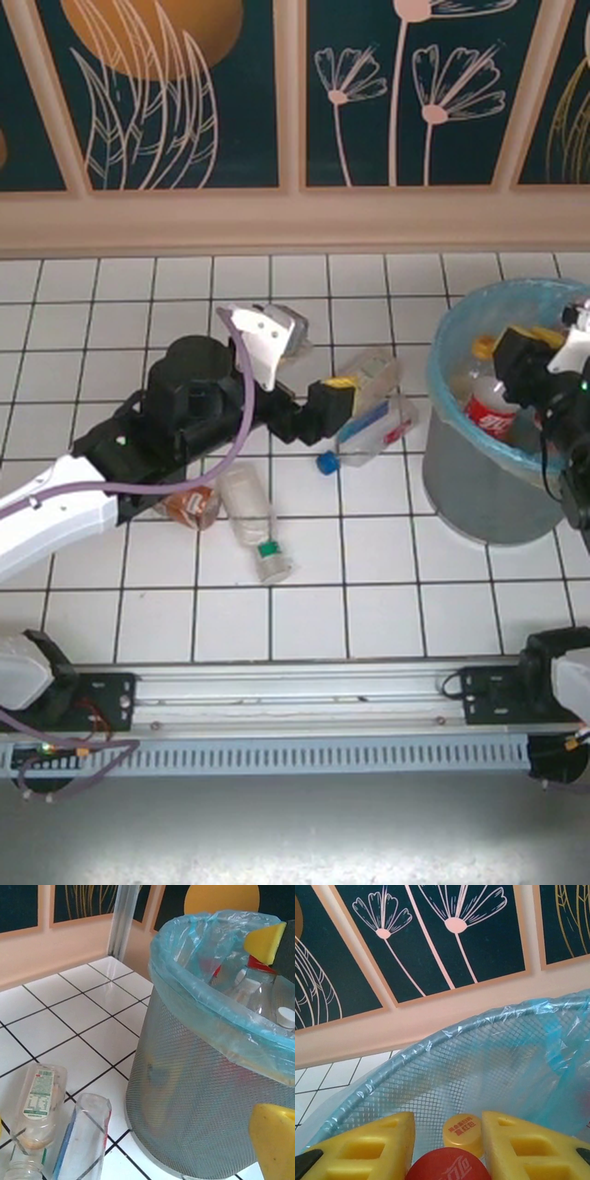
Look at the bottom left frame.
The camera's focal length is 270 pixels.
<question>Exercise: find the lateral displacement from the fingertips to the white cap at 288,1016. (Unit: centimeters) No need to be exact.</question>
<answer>Right 20 centimeters.</answer>
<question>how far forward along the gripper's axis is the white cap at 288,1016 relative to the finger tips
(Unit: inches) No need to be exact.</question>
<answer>9 inches.</answer>
